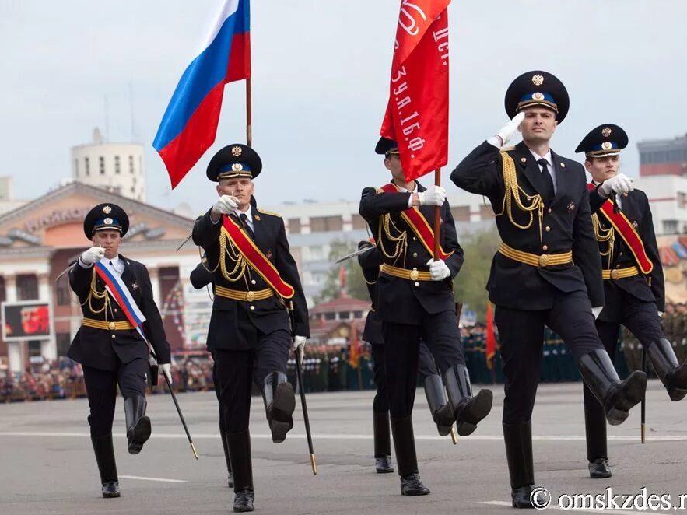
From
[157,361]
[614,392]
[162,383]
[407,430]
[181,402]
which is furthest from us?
[162,383]

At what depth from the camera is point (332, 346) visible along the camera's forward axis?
1815 inches

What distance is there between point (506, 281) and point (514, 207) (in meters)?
0.42

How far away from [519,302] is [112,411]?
167 inches

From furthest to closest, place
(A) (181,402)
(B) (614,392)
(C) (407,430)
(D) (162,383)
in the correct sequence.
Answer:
(D) (162,383) → (A) (181,402) → (C) (407,430) → (B) (614,392)

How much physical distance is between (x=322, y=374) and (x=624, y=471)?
33.1 m

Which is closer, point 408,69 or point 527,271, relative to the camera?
point 527,271

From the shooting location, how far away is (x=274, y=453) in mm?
15774

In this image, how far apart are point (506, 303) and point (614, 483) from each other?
164 cm

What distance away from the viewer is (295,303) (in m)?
10.1

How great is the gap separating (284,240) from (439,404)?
1.44 m

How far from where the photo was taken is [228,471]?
12.0 metres

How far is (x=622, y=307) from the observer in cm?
1080

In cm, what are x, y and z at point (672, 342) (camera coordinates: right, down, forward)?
(603, 156, 2905)

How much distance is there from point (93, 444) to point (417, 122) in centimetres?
370

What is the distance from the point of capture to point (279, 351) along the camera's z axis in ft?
32.1

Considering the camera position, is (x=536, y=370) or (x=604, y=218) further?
(x=604, y=218)

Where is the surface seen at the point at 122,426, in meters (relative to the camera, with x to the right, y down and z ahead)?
(-3.54, 2.71, 25.27)

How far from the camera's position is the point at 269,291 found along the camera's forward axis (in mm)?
9964

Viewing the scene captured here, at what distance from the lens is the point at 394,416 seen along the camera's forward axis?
1007cm

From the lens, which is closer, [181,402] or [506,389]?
[506,389]

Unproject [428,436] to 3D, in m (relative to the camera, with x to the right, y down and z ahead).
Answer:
(0.89, 1.89, 16.67)

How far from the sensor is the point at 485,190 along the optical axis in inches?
349
